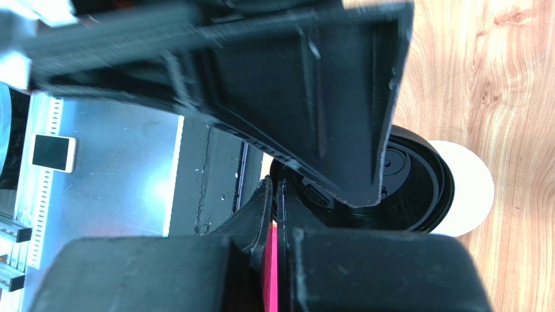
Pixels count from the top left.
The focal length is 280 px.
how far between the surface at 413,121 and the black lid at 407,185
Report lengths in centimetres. 23.6 centimetres.
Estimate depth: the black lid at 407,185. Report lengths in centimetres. 14.5 centimetres.
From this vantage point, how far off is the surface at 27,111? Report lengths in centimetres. 67.7 centimetres.
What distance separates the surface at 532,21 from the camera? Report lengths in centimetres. 30.8 centimetres.
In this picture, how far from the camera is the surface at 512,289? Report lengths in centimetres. 30.0 centimetres.
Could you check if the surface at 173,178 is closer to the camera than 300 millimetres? No.
